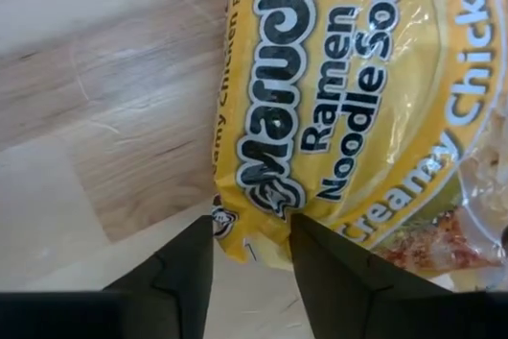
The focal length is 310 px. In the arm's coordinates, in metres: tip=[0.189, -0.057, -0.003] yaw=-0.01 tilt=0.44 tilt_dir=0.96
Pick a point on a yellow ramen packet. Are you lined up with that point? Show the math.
Yellow ramen packet: at (373, 131)
Going straight down, the gripper lands at: (255, 230)
Gap right in the picture ~ 0.030 m
Gap up in the picture ~ 0.032 m
Picture right, in the arm's axes = (cos(yaw), sin(yaw)) = (cos(-0.01), sin(-0.01)) = (1.000, -0.010)
Picture up, in the arm's axes = (-sin(yaw), cos(yaw)) = (0.010, 1.000)
Move = gap right * picture right + gap up * picture up = 0.030 * (1.000, -0.010) + 0.032 * (0.010, 1.000) = (0.030, 0.032) m
New position = tip + move = (0.189, -0.057) + (0.030, 0.032) = (0.219, -0.025) m
Length of the move = sqrt(0.030**2 + 0.032**2) = 0.044 m
Lined up (within 0.02 m)? 0.044 >= 0.02, so no
